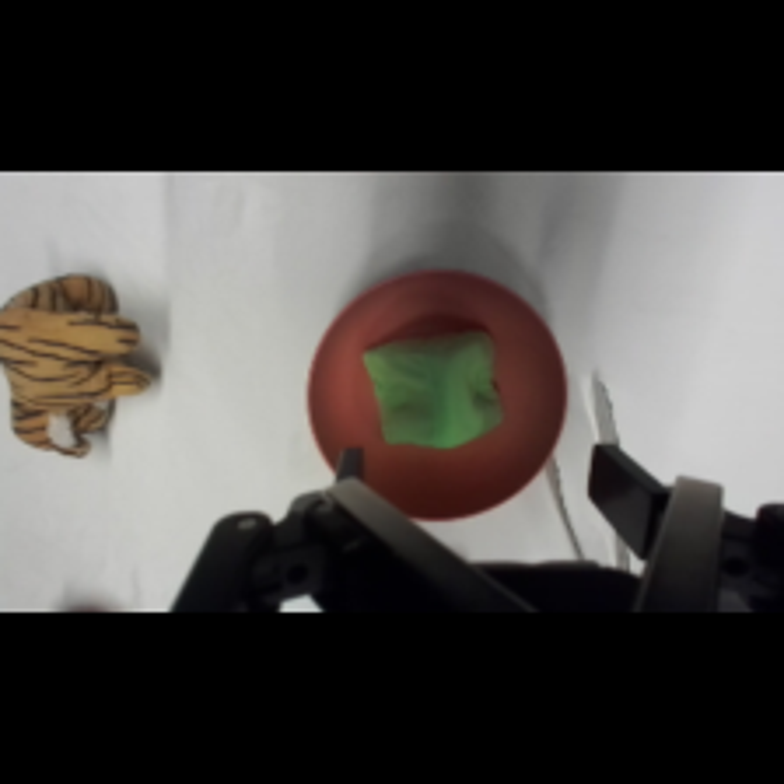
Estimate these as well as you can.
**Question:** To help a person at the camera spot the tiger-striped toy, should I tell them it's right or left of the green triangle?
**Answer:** Left

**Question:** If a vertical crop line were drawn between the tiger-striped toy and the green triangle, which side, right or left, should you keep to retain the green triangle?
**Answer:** Right

